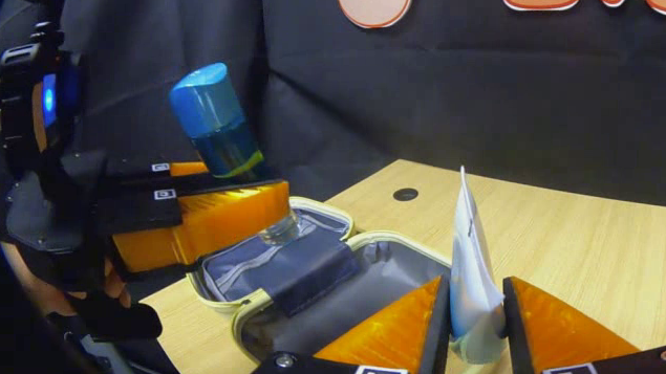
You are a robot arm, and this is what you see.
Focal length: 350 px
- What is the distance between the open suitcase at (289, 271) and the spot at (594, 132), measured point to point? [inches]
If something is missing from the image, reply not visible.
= 20.4
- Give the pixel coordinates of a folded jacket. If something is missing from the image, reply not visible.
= not visible
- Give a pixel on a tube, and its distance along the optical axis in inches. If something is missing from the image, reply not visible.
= (471, 271), 4.7 inches
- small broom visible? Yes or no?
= no
